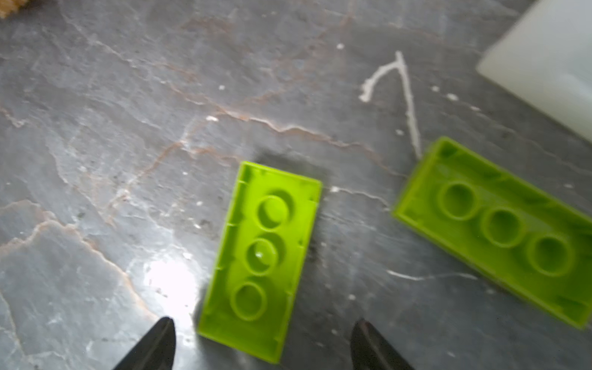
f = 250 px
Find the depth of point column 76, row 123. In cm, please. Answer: around 11.3 centimeters
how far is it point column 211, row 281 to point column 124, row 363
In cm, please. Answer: around 3.6 centimeters
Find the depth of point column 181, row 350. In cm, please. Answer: around 10.3 centimeters
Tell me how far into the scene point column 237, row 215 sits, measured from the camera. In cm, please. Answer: around 10.2 centimeters
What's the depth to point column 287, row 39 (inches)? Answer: around 4.6 inches
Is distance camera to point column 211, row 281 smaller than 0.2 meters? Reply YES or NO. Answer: YES
